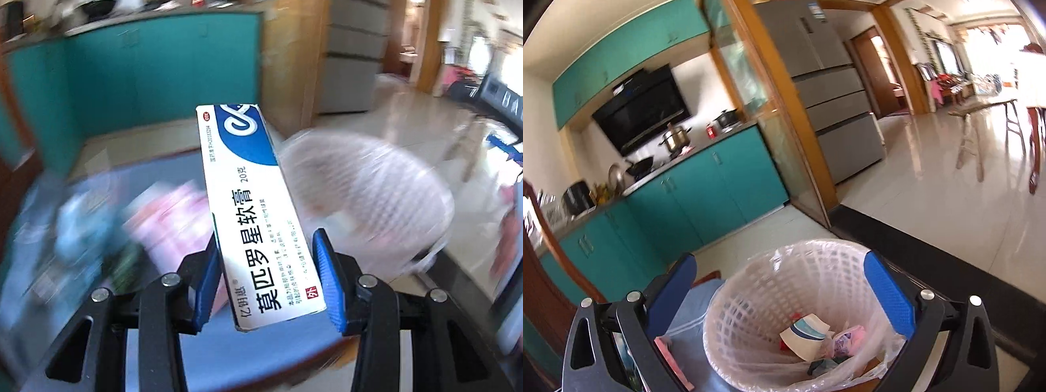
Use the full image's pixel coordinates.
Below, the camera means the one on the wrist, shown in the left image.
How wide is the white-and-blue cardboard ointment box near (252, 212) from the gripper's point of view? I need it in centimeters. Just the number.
3.9
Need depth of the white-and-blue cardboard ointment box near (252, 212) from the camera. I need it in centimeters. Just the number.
11.3
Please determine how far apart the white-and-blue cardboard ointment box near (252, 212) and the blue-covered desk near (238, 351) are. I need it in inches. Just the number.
6.1
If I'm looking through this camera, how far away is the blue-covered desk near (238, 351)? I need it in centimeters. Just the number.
17.4
